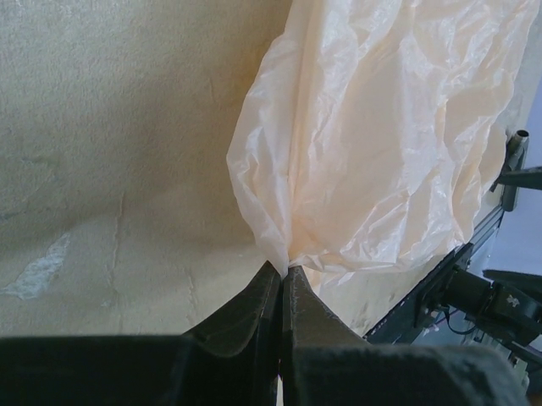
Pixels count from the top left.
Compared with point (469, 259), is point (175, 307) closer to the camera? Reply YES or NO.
YES
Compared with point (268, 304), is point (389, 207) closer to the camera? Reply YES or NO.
NO
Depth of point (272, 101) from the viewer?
0.146 m
